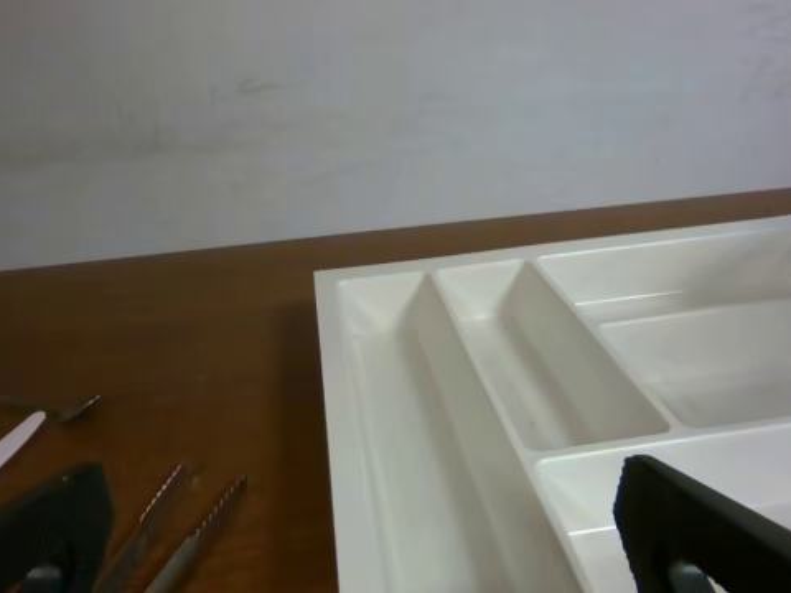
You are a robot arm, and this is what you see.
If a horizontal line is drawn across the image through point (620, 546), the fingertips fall above it.
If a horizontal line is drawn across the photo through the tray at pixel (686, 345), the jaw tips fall below it.
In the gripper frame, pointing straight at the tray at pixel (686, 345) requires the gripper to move down.
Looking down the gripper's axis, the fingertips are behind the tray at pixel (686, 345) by 24.3 cm.
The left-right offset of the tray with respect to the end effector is 21.8 cm right.
